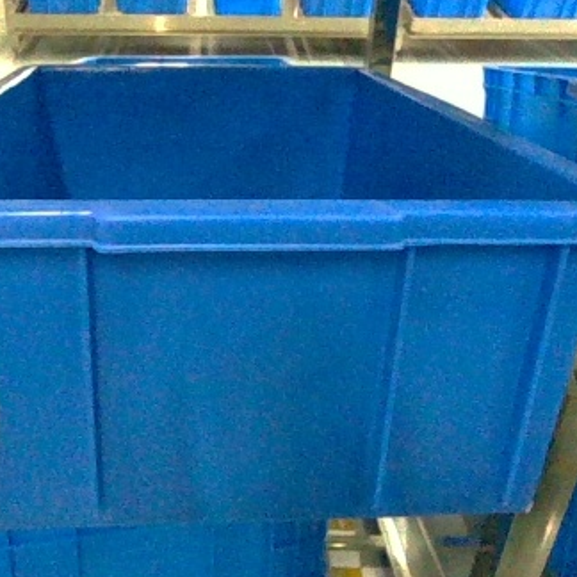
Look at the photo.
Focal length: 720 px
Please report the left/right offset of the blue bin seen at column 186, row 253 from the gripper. 2.0 cm to the left or so.
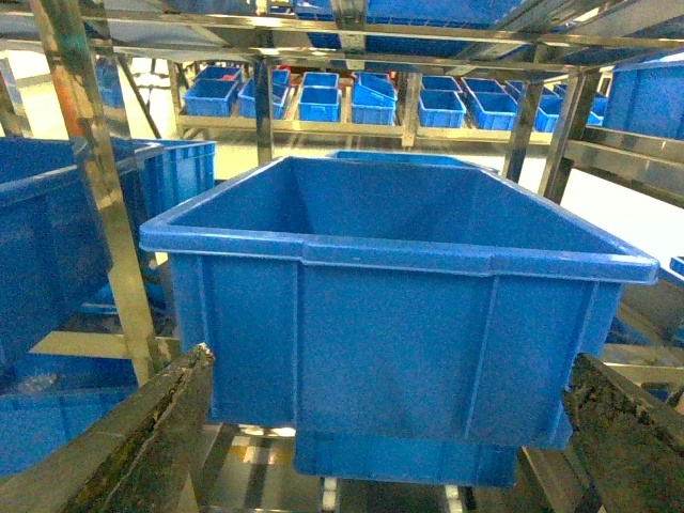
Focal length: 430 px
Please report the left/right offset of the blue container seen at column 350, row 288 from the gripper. 1.1 cm to the left or so.
